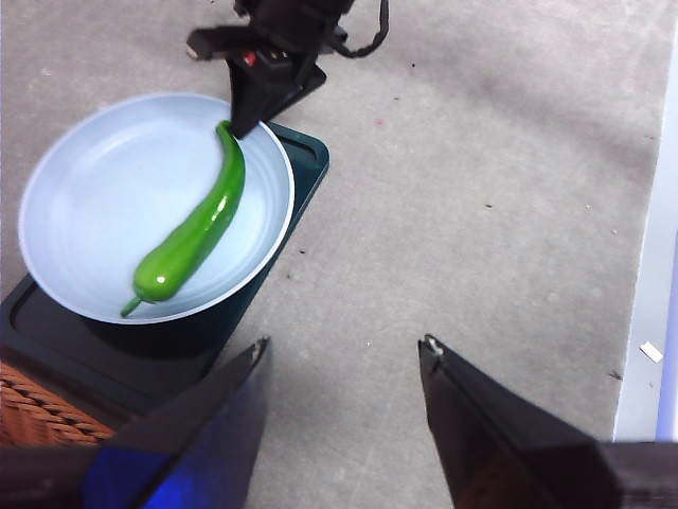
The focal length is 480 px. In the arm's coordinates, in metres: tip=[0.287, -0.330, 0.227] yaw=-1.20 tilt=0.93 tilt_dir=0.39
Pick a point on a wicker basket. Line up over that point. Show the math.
Wicker basket: pixel (36, 418)
Where the gripper would land: (358, 473)
Error right in the picture: about -0.182 m
Error up in the picture: about 0.023 m
Picture right, in the arm's axes = (cos(yaw), sin(yaw)) = (cos(-1.20), sin(-1.20)) = (0.362, -0.932)
Picture up, in the arm's axes = (-sin(yaw), cos(yaw)) = (0.932, 0.362)
Move = error right * picture right + error up * picture up = -0.182 * (0.362, -0.932) + 0.023 * (0.932, 0.362) = (-0.044, 0.178) m
Target = tip + move = (0.287, -0.330) + (-0.044, 0.178) = (0.243, -0.152) m
Length of the move = sqrt((-0.044)^2 + 0.178^2) = 0.183 m
Lined up to begin with (within 0.02 m)? 0.183 >= 0.02, so no
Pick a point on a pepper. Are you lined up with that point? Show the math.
Pepper: pixel (173, 262)
Where the gripper would land: (358, 473)
Error right in the picture: about -0.124 m
Error up in the picture: about 0.126 m
Picture right, in the arm's axes = (cos(yaw), sin(yaw)) = (cos(-1.20), sin(-1.20)) = (0.362, -0.932)
Picture up, in the arm's axes = (-sin(yaw), cos(yaw)) = (0.932, 0.362)
Move = error right * picture right + error up * picture up = -0.124 * (0.362, -0.932) + 0.126 * (0.932, 0.362) = (0.073, 0.161) m
Target = tip + move = (0.287, -0.330) + (0.073, 0.161) = (0.360, -0.169) m
Length of the move = sqrt(0.073^2 + 0.161^2) = 0.177 m
Lined up (within 0.02 m)? 0.177 >= 0.02, so no
